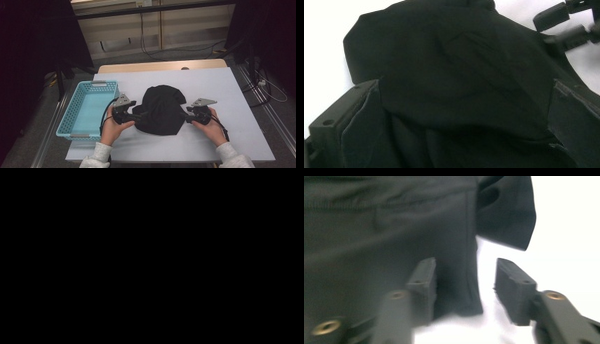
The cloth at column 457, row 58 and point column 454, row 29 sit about 4.5 centimetres from each other.
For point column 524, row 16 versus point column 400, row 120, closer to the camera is point column 400, row 120.
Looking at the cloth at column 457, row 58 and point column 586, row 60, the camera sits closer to the cloth at column 457, row 58.
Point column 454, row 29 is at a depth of 25.9 centimetres.
